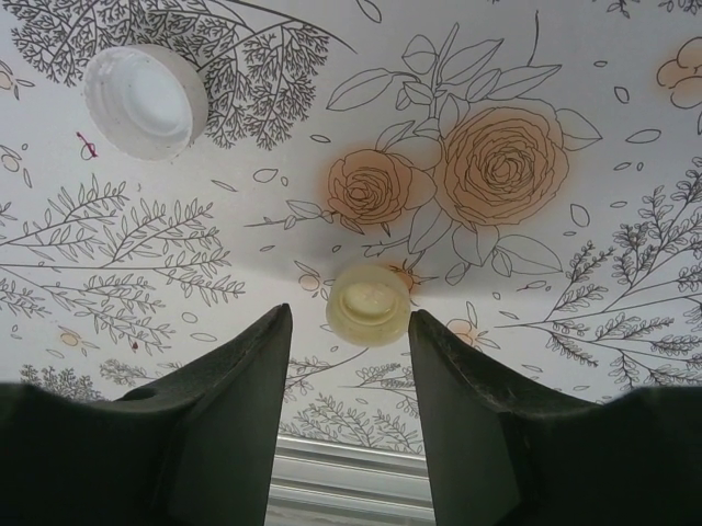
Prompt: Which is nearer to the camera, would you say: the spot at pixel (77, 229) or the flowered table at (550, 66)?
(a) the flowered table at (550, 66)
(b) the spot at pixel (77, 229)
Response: a

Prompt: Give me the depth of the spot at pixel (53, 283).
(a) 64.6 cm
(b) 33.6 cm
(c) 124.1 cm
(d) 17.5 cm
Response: d

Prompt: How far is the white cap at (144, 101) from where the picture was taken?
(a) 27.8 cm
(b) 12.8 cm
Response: b

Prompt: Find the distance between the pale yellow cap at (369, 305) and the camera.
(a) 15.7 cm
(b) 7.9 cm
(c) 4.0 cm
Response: a

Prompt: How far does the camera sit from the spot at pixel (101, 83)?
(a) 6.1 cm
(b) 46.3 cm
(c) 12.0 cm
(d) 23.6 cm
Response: c

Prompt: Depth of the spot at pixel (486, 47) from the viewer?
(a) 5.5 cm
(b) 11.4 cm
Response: b

